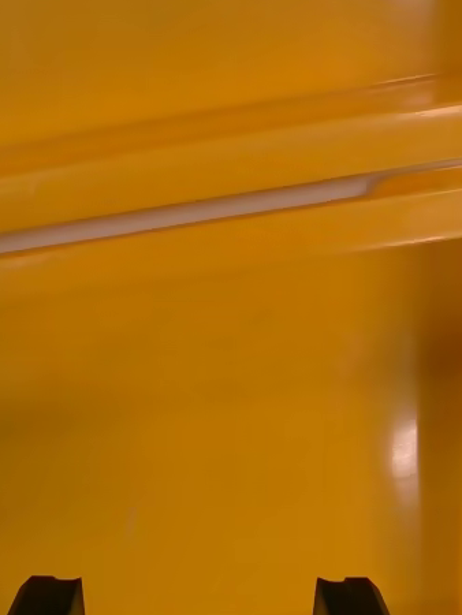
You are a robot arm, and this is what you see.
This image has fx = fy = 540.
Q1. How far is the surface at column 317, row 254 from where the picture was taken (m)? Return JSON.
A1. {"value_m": 0.157}

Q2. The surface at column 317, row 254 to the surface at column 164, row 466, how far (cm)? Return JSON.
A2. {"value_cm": 14.7}

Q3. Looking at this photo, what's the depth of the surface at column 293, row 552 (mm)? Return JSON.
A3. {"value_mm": 282}

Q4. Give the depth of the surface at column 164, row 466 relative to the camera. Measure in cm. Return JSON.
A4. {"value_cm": 25.6}

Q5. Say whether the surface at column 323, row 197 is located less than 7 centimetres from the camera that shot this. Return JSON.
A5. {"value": false}

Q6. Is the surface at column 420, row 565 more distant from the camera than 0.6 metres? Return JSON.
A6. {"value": false}

